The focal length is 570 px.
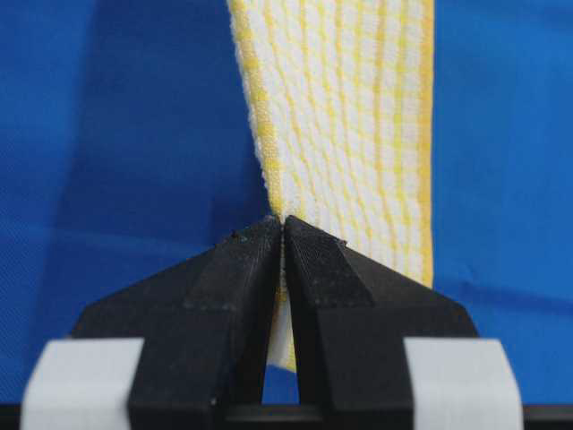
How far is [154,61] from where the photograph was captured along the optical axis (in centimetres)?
28.8

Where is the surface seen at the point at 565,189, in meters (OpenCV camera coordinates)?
(0.150, -0.011, 0.294)

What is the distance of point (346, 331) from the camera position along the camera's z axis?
0.291 ft

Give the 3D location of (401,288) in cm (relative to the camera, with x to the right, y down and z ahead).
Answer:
(2.2, 1.4, 10.1)

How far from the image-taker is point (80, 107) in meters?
0.279

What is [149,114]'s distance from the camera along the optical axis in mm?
281

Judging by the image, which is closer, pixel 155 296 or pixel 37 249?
pixel 155 296

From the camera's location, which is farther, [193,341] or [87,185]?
[87,185]

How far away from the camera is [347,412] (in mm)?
73

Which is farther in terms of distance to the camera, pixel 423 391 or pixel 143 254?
pixel 143 254

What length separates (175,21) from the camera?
0.292m

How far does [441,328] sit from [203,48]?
0.236 m

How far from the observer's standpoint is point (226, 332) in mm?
87

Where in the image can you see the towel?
(349, 116)

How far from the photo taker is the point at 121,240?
262mm

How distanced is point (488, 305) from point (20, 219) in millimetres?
222

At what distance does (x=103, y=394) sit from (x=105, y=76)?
0.242 meters

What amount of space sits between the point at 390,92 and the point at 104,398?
235mm
